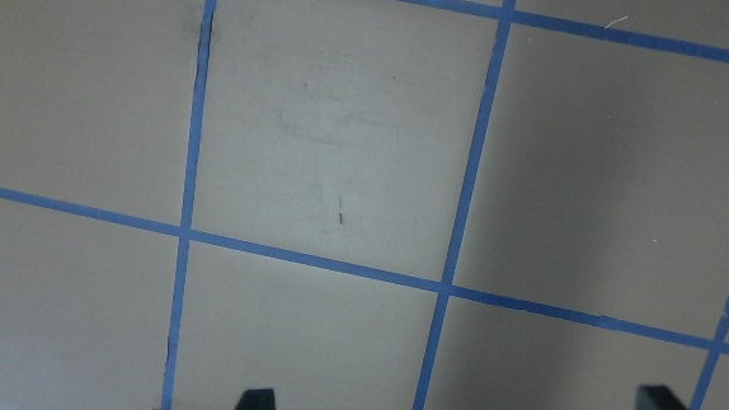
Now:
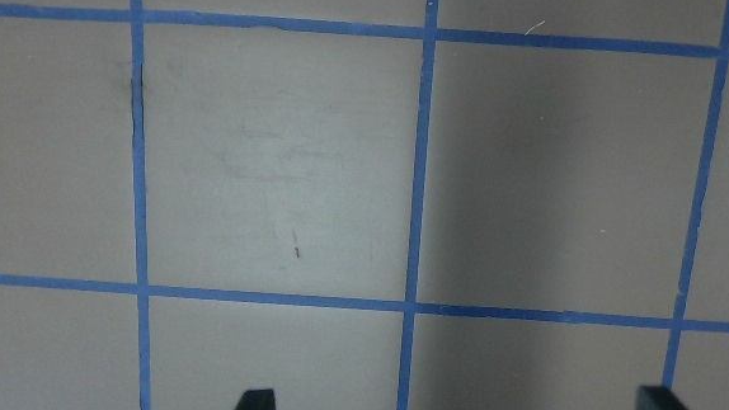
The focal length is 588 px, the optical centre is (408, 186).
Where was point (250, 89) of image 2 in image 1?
[317, 48]
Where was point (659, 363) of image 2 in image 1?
[692, 382]
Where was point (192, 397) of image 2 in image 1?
[218, 346]
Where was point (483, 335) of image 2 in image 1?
[514, 328]
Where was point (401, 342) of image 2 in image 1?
[432, 322]
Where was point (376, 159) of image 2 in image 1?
[433, 135]
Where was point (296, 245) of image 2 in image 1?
[341, 211]
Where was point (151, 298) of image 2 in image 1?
[192, 243]
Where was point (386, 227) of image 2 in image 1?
[433, 206]
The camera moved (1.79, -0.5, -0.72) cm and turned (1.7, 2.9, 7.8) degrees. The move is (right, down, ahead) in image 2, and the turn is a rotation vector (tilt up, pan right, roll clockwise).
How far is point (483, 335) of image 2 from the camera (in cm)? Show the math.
In image 1: (514, 328)
Lens distortion: small
Without the rotation = (514, 328) rotated by (-1.7, -2.9, -7.8) degrees = (504, 332)
Disparity in x = 504 − 483 = 21 px
Pixels from centre = 504 − 408 = 96 px
Depth = (focal length × move right − pixels from centre × move ahead) ÷ disparity = (588 × 1.79 − 96 × (-0.72)) ÷ 21 = (1052.52 − (-69.12)) ÷ 21 = 1121.64 ÷ 21 = 53.4 cm
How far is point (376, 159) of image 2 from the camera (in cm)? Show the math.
In image 1: (433, 135)
Lens distortion: small
Without the rotation = (433, 135) rotated by (-1.7, -2.9, -7.8) degrees = (397, 152)
Disparity in x = 397 − 376 = 21 px
Pixels from centre = 397 − 408 = -11 px
Depth = (focal length × move right − pixels from centre × move ahead) ÷ disparity = (588 × 1.79 − (-11) × (-0.72)) ÷ 21 = (1052.52 − 7.92) ÷ 21 = 1044.6 ÷ 21 = 49.7 cm
